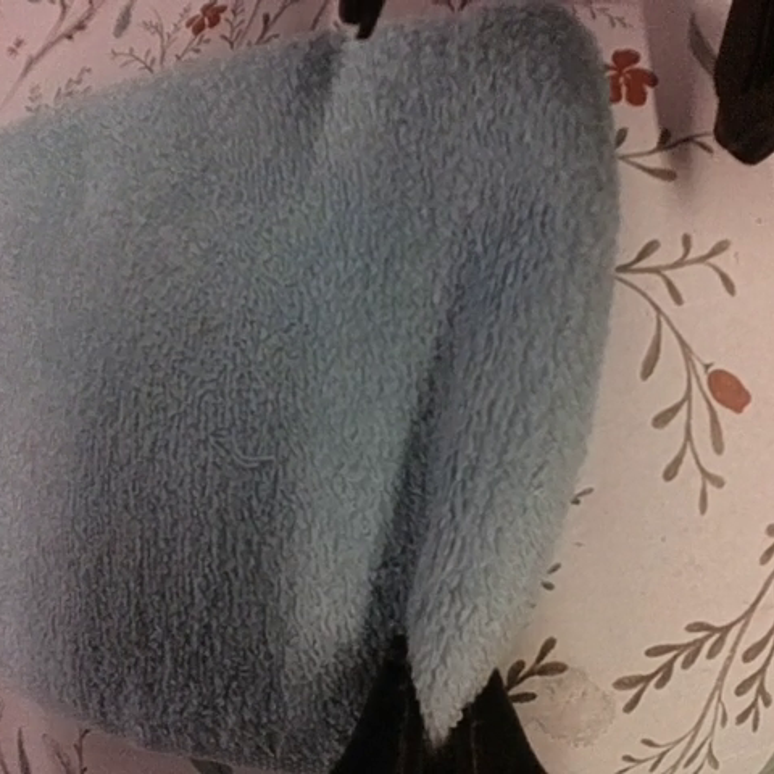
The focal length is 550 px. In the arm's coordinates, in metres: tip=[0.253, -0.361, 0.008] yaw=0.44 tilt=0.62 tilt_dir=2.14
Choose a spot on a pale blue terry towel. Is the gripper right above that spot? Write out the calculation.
Pale blue terry towel: pixel (268, 305)
Going straight down, the gripper lands at: (438, 657)
Offset right in the image: about -0.032 m
Offset up in the image: about 0.067 m
Image right, in the arm's axes = (cos(yaw), sin(yaw)) = (cos(0.44), sin(0.44)) = (0.905, 0.426)
Image up, in the arm's axes = (-sin(yaw), cos(yaw)) = (-0.426, 0.905)
Move = offset right * image right + offset up * image up = -0.032 * (0.905, 0.426) + 0.067 * (-0.426, 0.905) = (-0.058, 0.047) m
Target = tip + move = (0.253, -0.361) + (-0.058, 0.047) = (0.195, -0.314) m
Length of the move = sqrt((-0.058)^2 + 0.047^2) = 0.075 m
Lined up (within 0.02 m)? 0.075 >= 0.02, so no
